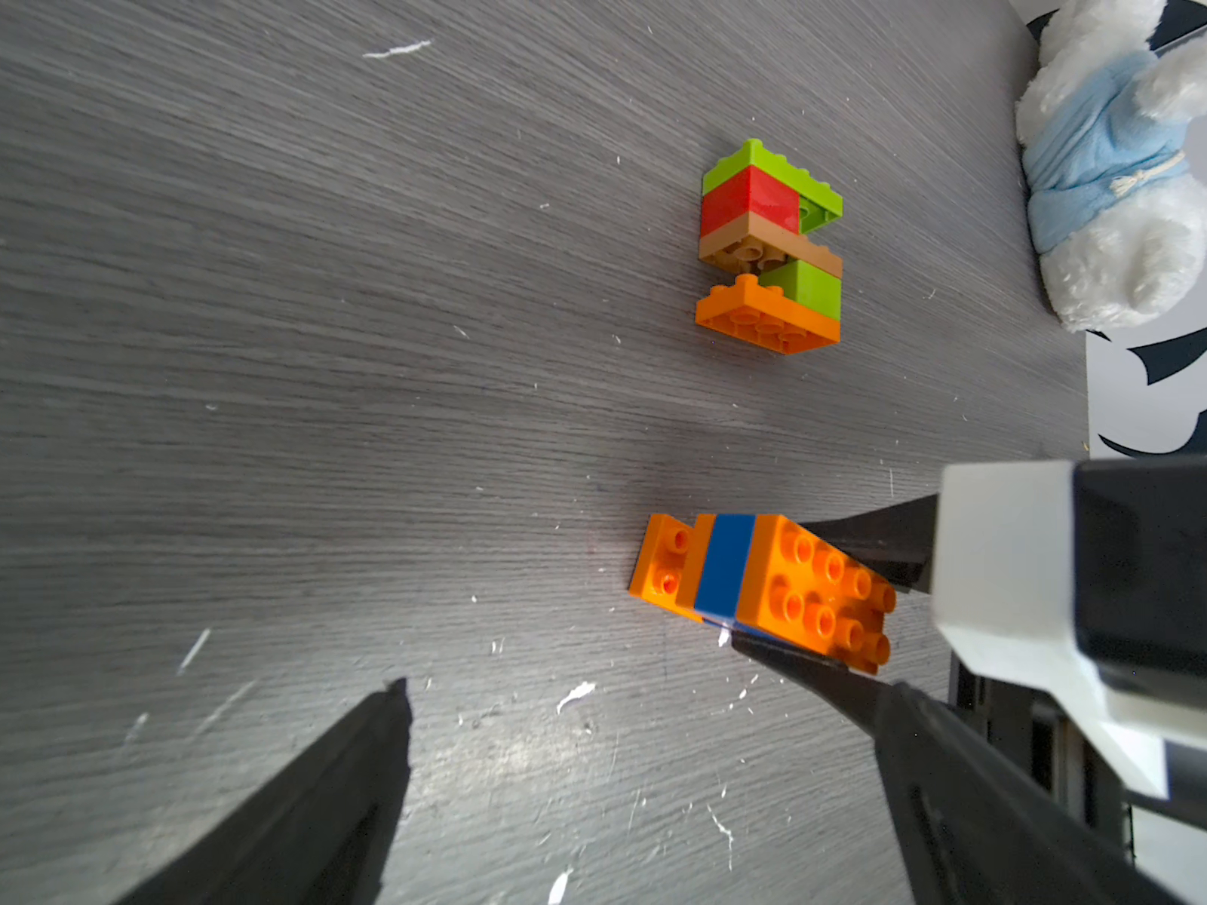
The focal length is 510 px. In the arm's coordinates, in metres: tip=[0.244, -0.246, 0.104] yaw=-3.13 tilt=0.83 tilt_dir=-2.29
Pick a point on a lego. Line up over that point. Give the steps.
Lego: at (775, 583)
Where the gripper would land: (478, 627)
Gap right in the image ≈ 0.064 m
Gap up in the image ≈ 0.015 m
Image right, in the arm's axes = (cos(yaw), sin(yaw)) = (cos(-3.13), sin(-3.13)) = (-1.000, -0.012)
Image up, in the arm's axes = (-sin(yaw), cos(yaw)) = (0.012, -1.000)
Move = gap right × image right + gap up × image up = 0.064 × (-1.000, -0.012) + 0.015 × (0.012, -1.000) = (-0.064, -0.016) m
Goal = tip + move = (0.244, -0.246) + (-0.064, -0.016) = (0.180, -0.262) m
Distance to move = √((-0.064)² + (-0.016)²) = 0.066 m
Lined up to begin with (within 0.02 m)? 0.066 ≥ 0.02, so no
